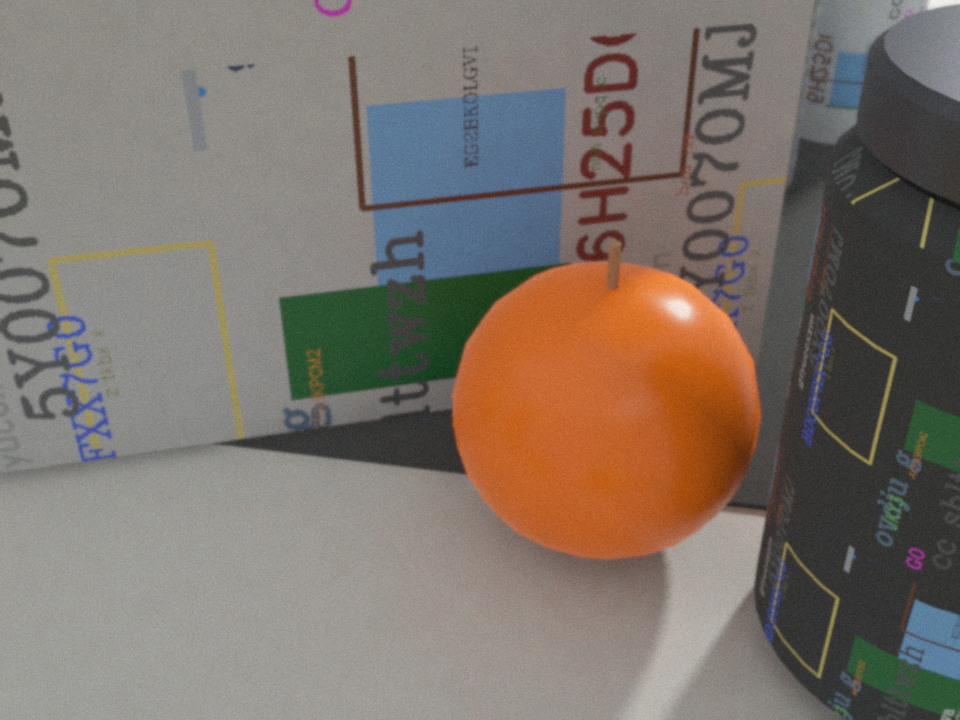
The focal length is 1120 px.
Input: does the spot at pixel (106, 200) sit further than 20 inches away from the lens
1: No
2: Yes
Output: 1
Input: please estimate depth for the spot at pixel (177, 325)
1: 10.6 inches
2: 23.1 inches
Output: 1
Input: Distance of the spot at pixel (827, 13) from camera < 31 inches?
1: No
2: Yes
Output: 2
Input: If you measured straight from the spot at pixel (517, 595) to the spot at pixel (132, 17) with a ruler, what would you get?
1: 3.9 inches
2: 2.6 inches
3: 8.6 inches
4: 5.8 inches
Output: 4
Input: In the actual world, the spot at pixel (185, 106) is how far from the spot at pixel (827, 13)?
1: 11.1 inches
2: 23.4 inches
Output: 1
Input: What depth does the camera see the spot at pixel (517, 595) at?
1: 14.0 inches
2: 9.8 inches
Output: 2
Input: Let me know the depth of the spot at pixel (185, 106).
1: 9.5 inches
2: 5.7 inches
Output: 1
